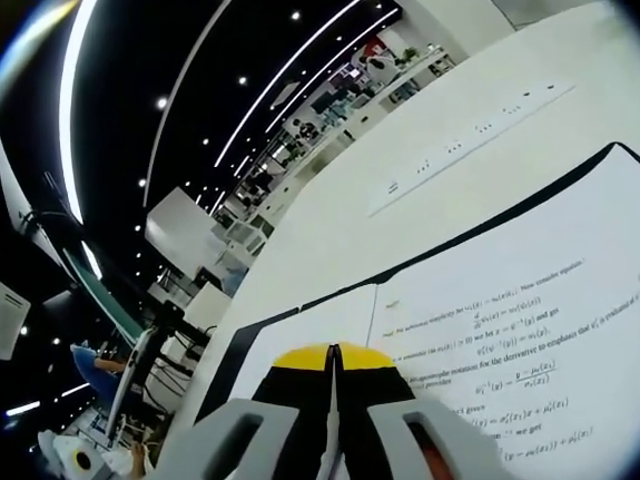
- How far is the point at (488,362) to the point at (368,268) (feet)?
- Approximately 0.4 ft
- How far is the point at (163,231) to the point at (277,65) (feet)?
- Approximately 13.2 ft
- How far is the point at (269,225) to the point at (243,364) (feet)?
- Approximately 9.7 ft
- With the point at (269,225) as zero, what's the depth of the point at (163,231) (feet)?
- Approximately 2.1 ft
